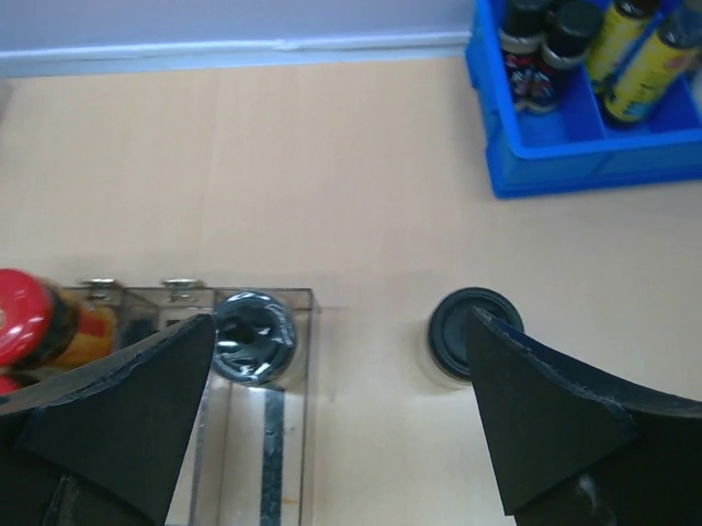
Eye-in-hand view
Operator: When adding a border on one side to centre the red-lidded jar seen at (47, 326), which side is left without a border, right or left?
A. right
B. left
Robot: A
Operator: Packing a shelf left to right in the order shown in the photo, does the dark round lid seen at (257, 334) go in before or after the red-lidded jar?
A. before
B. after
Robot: B
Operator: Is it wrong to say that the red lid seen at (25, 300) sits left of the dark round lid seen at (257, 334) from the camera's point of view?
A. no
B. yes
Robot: A
